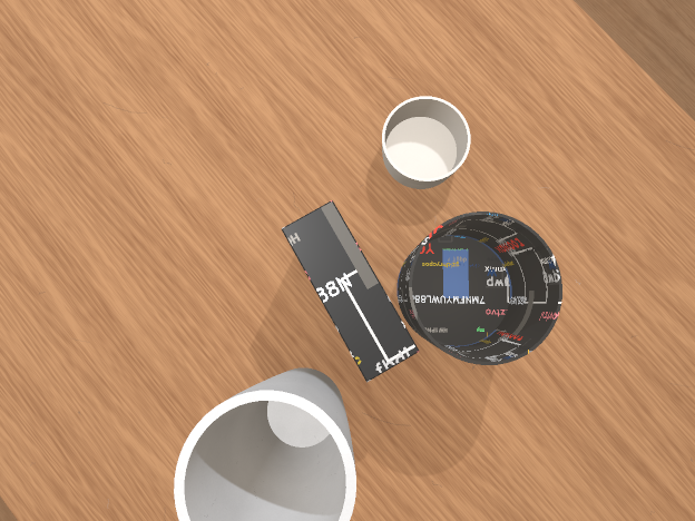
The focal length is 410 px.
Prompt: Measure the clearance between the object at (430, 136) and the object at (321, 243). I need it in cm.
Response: about 5.0 cm

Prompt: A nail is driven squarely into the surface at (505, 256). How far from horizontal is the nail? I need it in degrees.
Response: about 2 degrees

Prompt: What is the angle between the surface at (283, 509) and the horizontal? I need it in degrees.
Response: about 86 degrees

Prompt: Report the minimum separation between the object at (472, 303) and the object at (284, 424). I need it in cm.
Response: about 5.7 cm

